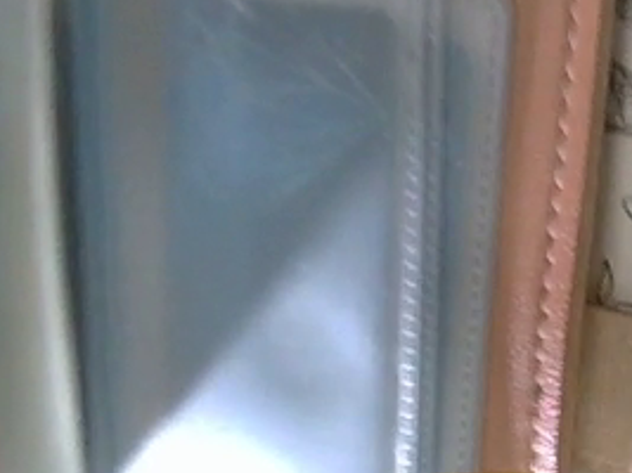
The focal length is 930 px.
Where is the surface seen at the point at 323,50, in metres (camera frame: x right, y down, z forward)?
(0.001, -0.022, 0.108)

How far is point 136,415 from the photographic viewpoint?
0.475ft

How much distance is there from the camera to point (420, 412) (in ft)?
0.376

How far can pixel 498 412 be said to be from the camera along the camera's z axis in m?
0.110

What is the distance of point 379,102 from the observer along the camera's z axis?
10.5 centimetres

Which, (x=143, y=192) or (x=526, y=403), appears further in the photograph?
(x=143, y=192)

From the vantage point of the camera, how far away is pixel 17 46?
4.99 inches

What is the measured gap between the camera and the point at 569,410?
0.348 ft

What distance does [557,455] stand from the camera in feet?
0.352

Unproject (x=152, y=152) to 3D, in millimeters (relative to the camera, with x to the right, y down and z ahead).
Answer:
(-21, -11, 128)

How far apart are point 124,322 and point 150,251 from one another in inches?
0.52

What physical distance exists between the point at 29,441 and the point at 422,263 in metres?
0.070

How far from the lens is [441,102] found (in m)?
0.102

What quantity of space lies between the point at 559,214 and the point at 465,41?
0.072 ft

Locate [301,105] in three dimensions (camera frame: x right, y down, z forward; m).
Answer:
(-0.001, -0.016, 0.112)

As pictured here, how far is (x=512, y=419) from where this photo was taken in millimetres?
109

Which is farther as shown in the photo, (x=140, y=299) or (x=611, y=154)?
(x=140, y=299)

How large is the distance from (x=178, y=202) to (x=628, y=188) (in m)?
0.060

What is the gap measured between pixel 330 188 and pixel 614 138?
0.035 meters

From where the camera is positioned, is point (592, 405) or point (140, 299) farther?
point (140, 299)

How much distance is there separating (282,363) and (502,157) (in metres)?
0.042
